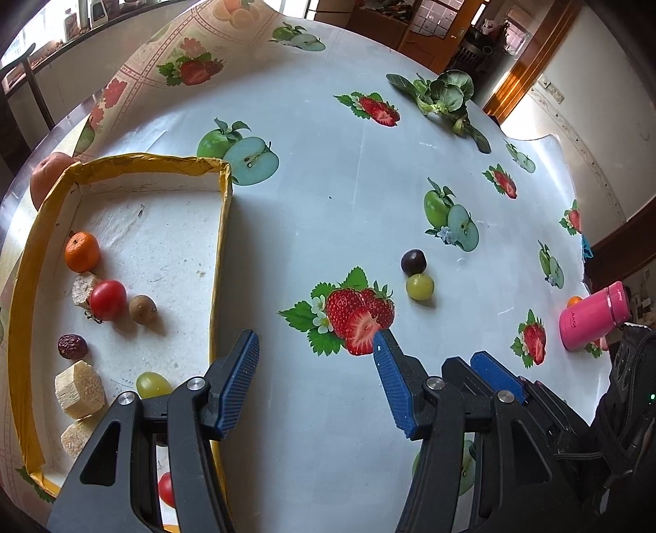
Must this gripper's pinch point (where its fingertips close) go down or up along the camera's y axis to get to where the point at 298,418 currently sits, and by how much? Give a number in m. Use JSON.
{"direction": "down", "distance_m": 0.073}

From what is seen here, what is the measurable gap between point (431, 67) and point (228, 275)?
2.413 m

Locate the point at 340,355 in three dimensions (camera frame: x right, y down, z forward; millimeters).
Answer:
(19, 66, 185)

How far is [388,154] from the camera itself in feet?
0.861

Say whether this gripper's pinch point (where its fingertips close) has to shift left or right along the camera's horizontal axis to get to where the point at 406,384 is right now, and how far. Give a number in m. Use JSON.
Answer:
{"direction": "right", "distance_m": 0.031}

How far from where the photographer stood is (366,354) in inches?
7.44

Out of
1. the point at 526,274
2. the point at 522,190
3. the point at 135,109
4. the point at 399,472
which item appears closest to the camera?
the point at 399,472

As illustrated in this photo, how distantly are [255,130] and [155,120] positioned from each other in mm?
134

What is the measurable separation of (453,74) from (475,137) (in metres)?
0.125

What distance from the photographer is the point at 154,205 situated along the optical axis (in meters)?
0.194

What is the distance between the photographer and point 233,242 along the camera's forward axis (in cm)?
20.2

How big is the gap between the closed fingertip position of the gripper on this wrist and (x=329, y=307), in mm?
69

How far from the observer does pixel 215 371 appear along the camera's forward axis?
0.278 feet

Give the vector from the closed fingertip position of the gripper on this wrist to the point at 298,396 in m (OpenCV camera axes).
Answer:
(-0.012, 0.057, 0.035)

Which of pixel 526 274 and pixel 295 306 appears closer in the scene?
pixel 295 306

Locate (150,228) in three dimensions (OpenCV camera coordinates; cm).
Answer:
(-14.5, -3.5, 18.6)

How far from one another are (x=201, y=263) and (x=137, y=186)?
109 millimetres

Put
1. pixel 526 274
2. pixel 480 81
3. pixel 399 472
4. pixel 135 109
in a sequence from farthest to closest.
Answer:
pixel 480 81 → pixel 526 274 → pixel 135 109 → pixel 399 472

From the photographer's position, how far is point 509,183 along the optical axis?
1.075ft

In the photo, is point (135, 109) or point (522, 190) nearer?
point (135, 109)

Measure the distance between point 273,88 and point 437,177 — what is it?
0.764 ft

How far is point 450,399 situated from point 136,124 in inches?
14.76

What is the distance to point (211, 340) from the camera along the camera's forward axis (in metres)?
0.131

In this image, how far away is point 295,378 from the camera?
17.1 cm

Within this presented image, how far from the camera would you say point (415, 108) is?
31.0 centimetres

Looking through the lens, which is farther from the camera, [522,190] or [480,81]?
[480,81]

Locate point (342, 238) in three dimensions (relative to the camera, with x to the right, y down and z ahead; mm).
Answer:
(24, -27, 225)
